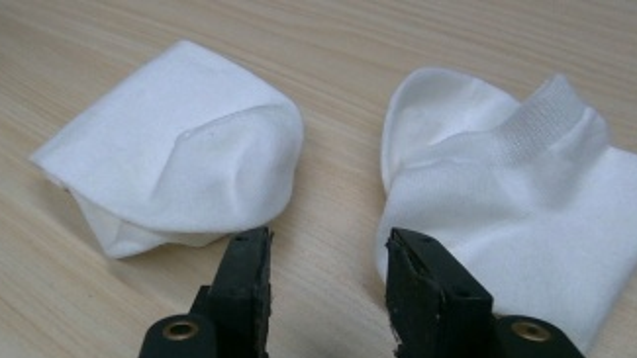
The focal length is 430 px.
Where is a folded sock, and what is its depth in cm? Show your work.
Pixel: (181, 147)
Endpoints: (94, 232), (275, 88)
Apparent size = sqrt((275 - 94)**2 + (232 - 88)**2) = 231 px
Physical size ~ 8.6 cm
Depth = focal length * physical size / apparent size = 430 * 8.6 / 231 = 16.0 cm
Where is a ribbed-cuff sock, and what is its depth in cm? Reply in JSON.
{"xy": [514, 184], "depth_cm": 13.8}
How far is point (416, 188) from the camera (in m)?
0.13
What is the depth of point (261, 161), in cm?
14.1
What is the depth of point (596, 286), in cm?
12.4
